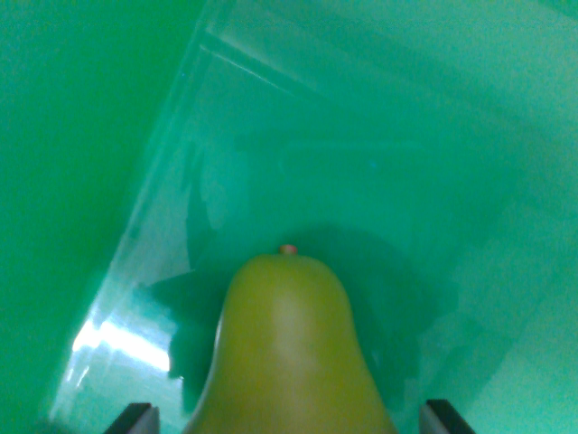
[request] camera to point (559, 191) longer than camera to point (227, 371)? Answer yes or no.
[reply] yes
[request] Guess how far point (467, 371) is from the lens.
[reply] around 164 mm
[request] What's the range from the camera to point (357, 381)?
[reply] around 133 mm
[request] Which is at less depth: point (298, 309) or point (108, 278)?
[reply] point (298, 309)
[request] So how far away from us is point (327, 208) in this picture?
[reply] around 159 mm
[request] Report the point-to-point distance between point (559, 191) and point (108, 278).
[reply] around 132 mm
